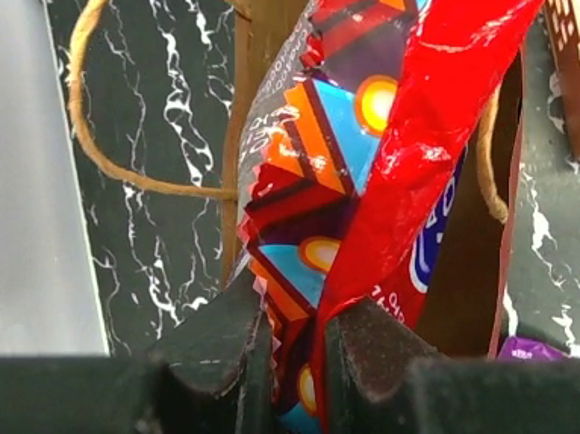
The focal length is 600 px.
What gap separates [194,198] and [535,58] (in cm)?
30.1

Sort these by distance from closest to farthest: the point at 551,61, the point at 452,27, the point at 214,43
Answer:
the point at 452,27 → the point at 551,61 → the point at 214,43

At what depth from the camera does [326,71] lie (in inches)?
3.67

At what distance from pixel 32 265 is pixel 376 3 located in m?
0.50

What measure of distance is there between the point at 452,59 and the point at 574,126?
35.9 centimetres

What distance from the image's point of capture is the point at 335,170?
9.2 centimetres

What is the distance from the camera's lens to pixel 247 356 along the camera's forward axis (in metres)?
0.08

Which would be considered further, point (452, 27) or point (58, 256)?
point (58, 256)

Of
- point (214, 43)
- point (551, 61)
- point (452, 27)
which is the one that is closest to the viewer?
point (452, 27)

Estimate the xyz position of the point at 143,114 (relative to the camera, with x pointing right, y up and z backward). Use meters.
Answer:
(-0.132, 0.093, -0.535)

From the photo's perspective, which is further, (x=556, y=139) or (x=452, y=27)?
(x=556, y=139)

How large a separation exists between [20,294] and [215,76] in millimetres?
246

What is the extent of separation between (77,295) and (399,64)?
20.10 inches

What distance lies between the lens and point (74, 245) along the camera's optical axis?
0.55 meters

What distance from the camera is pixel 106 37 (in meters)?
0.54

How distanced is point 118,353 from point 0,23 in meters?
0.32

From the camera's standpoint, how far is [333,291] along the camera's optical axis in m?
0.10

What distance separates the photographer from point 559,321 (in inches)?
17.35

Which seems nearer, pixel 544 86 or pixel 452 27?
pixel 452 27

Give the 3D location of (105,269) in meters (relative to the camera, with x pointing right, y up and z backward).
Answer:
(-0.168, -0.048, -0.551)

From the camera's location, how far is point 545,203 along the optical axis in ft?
1.44

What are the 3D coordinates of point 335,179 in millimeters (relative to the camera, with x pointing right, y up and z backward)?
(7, 6, -92)

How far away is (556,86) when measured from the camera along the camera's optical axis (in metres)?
0.43
